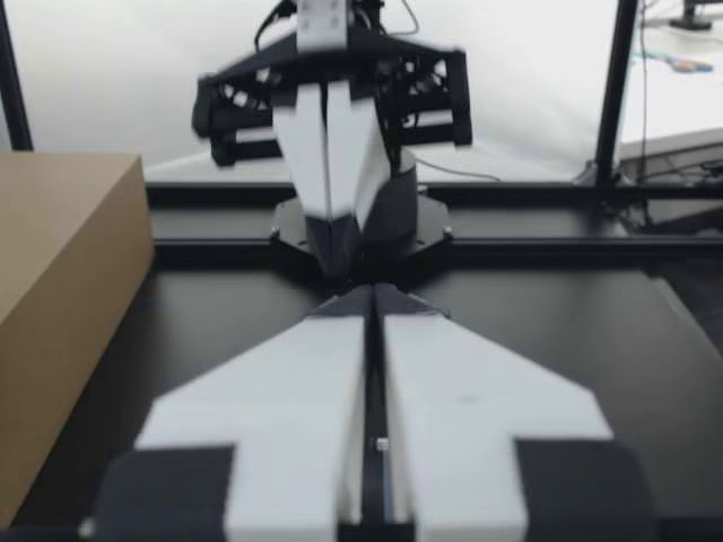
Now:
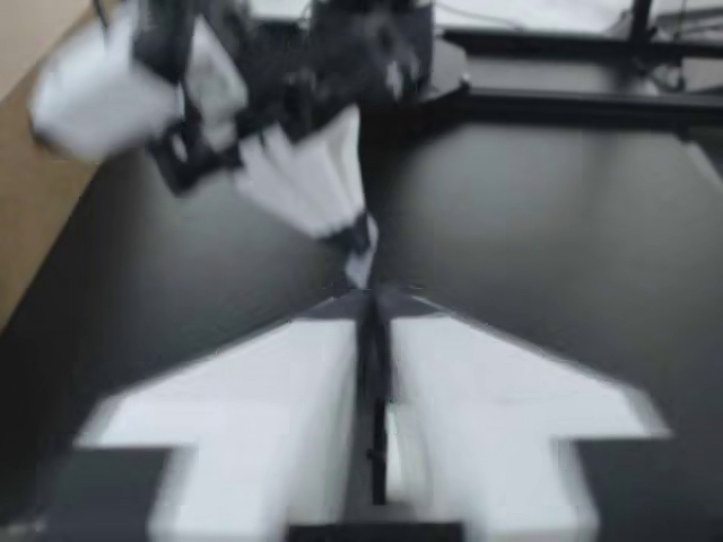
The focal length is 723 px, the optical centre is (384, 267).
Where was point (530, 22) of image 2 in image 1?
[506, 175]
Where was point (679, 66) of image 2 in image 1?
[645, 207]
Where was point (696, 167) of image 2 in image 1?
[665, 300]
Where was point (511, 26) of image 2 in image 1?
[489, 179]
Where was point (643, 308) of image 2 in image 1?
[624, 437]
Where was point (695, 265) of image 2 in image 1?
[670, 393]
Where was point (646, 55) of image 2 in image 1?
[613, 199]
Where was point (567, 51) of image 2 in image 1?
[541, 199]
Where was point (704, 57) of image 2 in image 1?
[668, 197]
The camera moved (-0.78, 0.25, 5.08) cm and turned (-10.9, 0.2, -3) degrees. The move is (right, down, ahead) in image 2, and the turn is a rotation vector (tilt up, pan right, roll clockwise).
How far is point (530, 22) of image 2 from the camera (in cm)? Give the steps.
In image 1: (506, 175)
Lens distortion: small
Without the rotation = (506, 175) rotated by (10.9, -0.2, 3) degrees = (517, 37)
Disparity in y = 37 − 22 = 15 px
Pixels from centre = 37 − 267 = -230 px
Depth = (focal length × move down − pixels from centre × move ahead) ÷ disparity = (723 × 0.25 − (-230) × 5.08) ÷ 15 = (180.75 − (-1168.4)) ÷ 15 = 1349.15 ÷ 15 = 89.9 cm
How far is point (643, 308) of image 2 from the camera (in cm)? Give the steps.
In image 1: (624, 437)
Lens distortion: small
Without the rotation = (624, 437) rotated by (10.9, -0.2, 3) degrees = (609, 308)
Disparity in x = 609 − 643 = -34 px
Pixels from centre = 609 − 384 = 225 px
Depth = (focal length × move right − pixels from centre × move ahead) ÷ disparity = (723 × (-0.78) − 225 × 5.08) ÷ (-34) = (-563.94 − 1143) ÷ (-34) = -1706.94 ÷ (-34) = 50.2 cm
